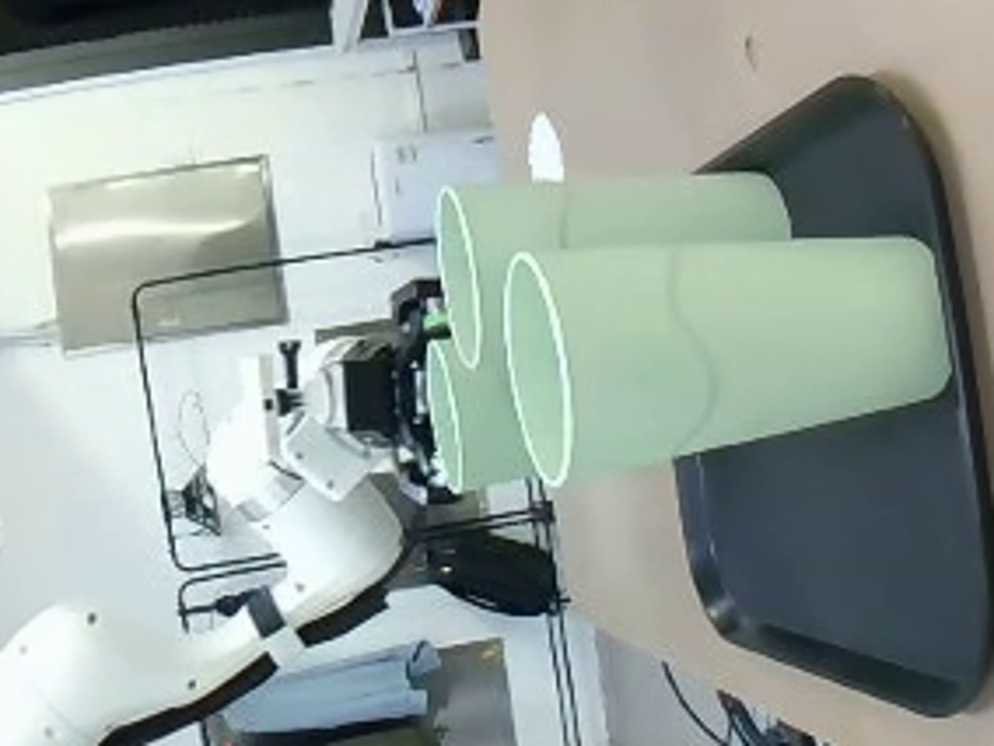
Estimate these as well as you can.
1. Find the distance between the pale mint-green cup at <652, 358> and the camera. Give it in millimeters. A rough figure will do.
The depth is 421 millimeters.
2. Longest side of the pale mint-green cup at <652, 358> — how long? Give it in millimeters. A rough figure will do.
I'd put the pale mint-green cup at <652, 358> at 168 millimeters.
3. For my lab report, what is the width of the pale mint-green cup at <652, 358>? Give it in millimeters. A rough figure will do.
I'd put it at 70 millimeters.
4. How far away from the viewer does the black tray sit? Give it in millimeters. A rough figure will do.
The black tray sits about 583 millimeters away.
